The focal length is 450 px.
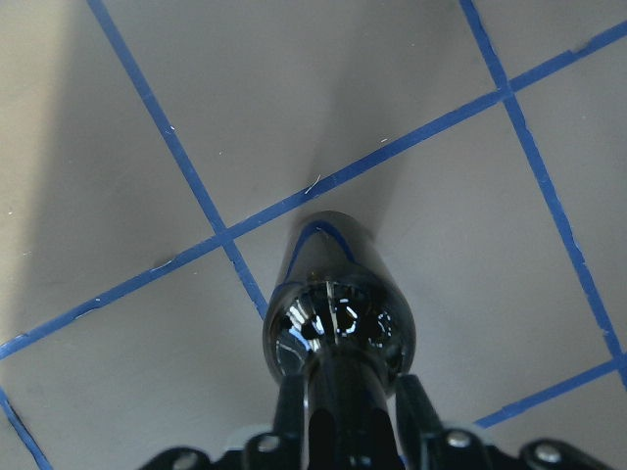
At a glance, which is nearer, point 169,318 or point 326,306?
point 326,306

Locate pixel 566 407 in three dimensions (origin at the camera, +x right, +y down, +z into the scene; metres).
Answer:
(0.207, 0.147, 0.377)

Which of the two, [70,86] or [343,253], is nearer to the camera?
[343,253]

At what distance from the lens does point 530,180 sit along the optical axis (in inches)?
13.67

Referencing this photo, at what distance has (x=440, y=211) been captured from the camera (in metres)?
0.353

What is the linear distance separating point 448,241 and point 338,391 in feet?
0.767

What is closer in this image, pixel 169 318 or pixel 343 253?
pixel 343 253

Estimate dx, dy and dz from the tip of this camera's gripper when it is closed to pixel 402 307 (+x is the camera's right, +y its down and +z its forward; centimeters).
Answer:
(2.7, -2.6, 4.5)

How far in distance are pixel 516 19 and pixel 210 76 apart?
22.9 cm

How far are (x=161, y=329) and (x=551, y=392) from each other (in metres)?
0.328

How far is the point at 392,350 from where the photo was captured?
0.193 m

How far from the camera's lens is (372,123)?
343 millimetres

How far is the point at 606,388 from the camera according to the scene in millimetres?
374

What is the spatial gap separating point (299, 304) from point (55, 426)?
0.323m

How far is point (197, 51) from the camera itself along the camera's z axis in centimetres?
33.7

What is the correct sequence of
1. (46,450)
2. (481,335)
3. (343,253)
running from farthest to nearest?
(46,450), (481,335), (343,253)

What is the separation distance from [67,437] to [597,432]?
45.5cm

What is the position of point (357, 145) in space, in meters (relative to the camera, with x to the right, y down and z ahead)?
(0.029, -0.066, 0.346)

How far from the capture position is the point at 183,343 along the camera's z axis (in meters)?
0.375

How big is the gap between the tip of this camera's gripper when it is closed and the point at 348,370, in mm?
11

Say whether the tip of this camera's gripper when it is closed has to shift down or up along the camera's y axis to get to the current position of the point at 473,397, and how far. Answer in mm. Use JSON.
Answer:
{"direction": "down", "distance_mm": 78}

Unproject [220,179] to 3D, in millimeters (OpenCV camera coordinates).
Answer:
(-77, -41, 352)

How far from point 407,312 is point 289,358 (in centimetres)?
5.7

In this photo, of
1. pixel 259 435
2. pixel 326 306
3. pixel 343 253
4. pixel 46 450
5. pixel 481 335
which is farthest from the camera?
pixel 46 450

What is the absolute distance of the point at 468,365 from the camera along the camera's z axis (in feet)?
1.224

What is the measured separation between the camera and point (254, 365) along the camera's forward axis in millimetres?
377

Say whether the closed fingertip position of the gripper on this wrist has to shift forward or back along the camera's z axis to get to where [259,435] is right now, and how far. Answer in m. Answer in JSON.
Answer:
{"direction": "back", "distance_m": 0.044}
